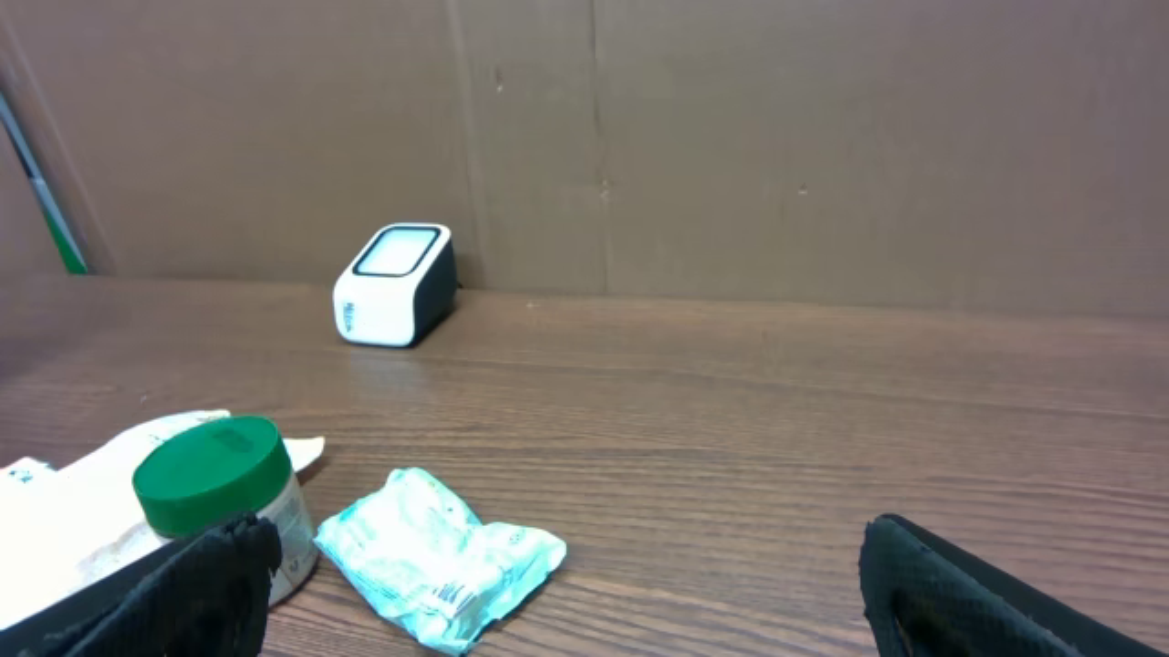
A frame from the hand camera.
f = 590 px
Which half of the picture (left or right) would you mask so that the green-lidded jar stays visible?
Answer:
right
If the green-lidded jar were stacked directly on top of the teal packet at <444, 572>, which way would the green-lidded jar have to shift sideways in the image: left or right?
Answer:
right
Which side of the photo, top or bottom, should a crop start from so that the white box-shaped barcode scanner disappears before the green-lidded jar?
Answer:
top
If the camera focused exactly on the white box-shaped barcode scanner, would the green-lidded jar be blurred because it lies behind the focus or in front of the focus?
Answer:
in front of the focus
